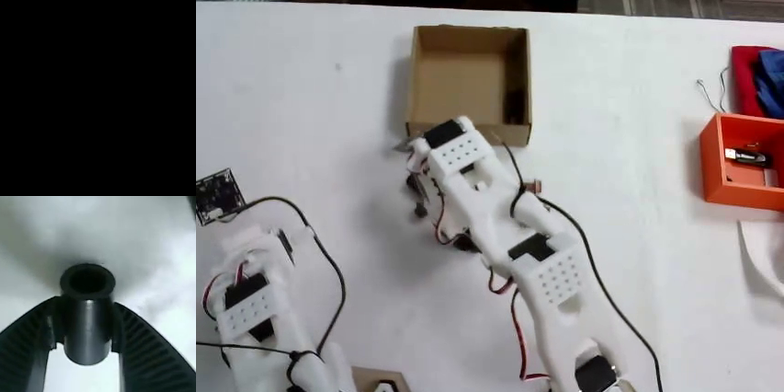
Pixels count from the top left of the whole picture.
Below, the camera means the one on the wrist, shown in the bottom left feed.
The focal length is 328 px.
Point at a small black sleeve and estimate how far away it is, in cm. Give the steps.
Location: (88, 309)
Edges: (63, 314), (114, 314)
Size in the image = 114 - 63 = 51 px
Real size ≈ 1.8 cm
Depth = focal length * real size / size in the image = 328 * 1.8 / 51 = 11.6 cm
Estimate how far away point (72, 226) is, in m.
0.102
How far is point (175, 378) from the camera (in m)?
0.089
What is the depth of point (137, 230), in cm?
10.1
